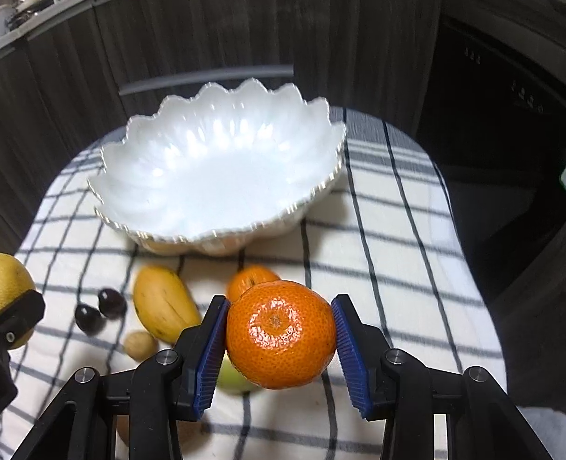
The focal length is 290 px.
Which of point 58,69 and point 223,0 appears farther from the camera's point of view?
point 58,69

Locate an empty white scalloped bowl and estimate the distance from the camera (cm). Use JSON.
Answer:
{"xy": [136, 186], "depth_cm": 31.7}

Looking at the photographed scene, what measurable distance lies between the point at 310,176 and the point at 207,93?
0.21 metres

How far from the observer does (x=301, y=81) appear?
2.521ft

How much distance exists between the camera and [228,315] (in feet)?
0.34

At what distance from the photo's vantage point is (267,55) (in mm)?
705

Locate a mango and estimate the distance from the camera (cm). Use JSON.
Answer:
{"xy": [164, 303], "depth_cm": 20.7}

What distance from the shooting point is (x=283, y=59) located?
2.347ft

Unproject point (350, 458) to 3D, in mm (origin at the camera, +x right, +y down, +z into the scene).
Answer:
(48, 162, 152)

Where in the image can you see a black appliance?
[523,130]

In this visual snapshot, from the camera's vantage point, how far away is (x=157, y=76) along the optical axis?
2.451 feet

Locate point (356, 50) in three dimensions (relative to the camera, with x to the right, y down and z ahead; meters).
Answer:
(0.209, -0.503, 0.676)

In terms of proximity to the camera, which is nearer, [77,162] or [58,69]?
[77,162]

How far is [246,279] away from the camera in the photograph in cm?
21.5

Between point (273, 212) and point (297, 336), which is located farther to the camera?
point (273, 212)

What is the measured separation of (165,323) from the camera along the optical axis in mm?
200

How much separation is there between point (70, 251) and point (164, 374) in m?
0.31

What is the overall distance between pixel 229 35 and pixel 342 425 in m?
0.86

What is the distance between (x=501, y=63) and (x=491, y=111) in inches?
4.18

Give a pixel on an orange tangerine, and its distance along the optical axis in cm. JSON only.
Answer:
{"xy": [281, 335], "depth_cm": 8.9}

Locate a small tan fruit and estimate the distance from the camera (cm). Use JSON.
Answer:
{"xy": [139, 345], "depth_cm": 19.3}

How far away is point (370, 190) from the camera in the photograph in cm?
32.1
